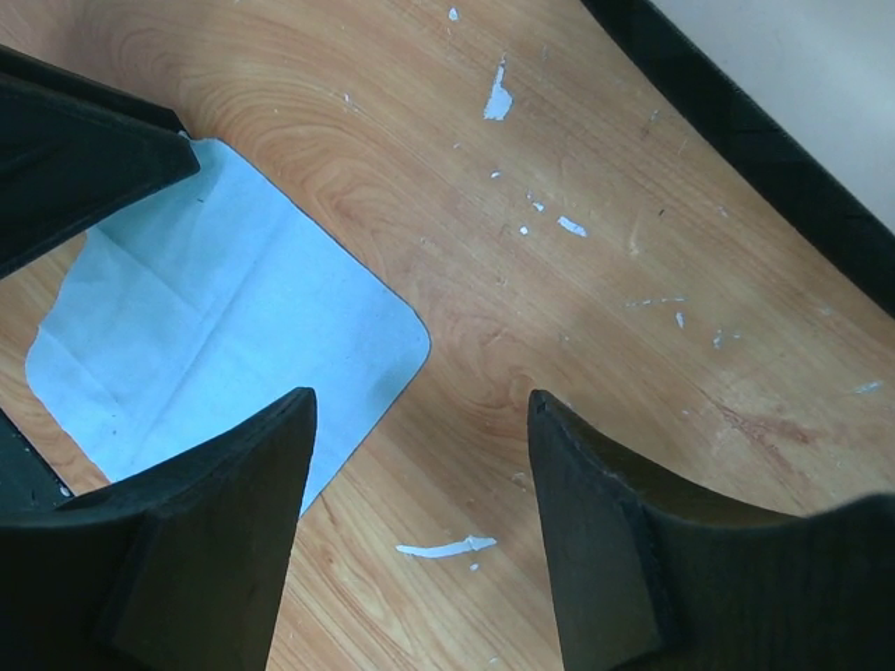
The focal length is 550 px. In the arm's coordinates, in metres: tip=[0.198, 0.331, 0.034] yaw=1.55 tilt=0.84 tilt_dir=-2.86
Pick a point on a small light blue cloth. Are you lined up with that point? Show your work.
Small light blue cloth: at (210, 301)
Where the gripper would land if lowered vertically: (444, 390)
Gap right in the picture ≈ -0.089 m
Gap up in the picture ≈ 0.027 m
Picture right, in the arm's axes = (cos(yaw), sin(yaw)) = (cos(1.55), sin(1.55)) = (0.021, 1.000)
Picture up, in the arm's axes = (-sin(yaw), cos(yaw)) = (-1.000, 0.021)
Move = gap right × picture right + gap up × picture up = -0.089 × (0.021, 1.000) + 0.027 × (-1.000, 0.021) = (-0.029, -0.088) m
New position = tip + move = (0.198, 0.331) + (-0.029, -0.088) = (0.169, 0.243) m
Distance to move = √((-0.029)² + (-0.088)²) = 0.093 m
Lined up (within 0.02 m)? 0.093 ≥ 0.02, so no
